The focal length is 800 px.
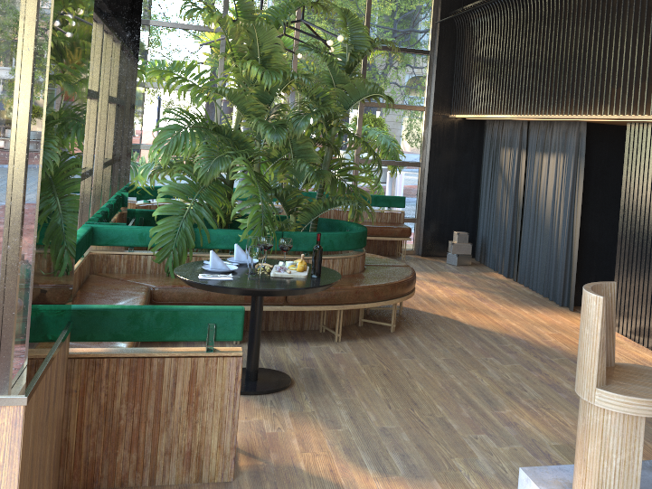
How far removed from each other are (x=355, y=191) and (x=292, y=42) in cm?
354

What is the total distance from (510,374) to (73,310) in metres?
3.37

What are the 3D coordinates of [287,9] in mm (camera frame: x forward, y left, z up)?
(7988, 405, 2351)

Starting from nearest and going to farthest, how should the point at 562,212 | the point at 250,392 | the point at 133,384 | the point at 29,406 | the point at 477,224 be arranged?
the point at 29,406 < the point at 133,384 < the point at 250,392 < the point at 562,212 < the point at 477,224

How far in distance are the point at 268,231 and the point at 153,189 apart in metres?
3.93

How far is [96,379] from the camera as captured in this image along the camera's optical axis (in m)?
4.05

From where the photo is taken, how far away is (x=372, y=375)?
5976 millimetres

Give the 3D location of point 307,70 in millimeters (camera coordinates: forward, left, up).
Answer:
(11115, 277, 2402)

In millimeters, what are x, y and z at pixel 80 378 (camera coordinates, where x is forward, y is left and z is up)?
(4038, 1108, -600)

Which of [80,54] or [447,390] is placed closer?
[80,54]

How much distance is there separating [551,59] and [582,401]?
516 centimetres

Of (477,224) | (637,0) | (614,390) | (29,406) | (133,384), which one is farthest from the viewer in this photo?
(477,224)

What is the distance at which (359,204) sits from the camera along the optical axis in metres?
7.45

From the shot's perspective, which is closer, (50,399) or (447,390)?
(50,399)

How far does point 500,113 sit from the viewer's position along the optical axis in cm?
940

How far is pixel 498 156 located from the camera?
1064cm

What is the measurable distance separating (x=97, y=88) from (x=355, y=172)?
5.19 meters

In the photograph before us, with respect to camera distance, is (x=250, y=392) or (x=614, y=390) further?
(x=250, y=392)

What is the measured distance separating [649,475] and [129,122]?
4759 millimetres

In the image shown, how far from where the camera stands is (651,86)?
612 centimetres

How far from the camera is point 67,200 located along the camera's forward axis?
3556mm

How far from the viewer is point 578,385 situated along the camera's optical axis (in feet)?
12.0

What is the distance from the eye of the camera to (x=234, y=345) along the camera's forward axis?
21.7 feet
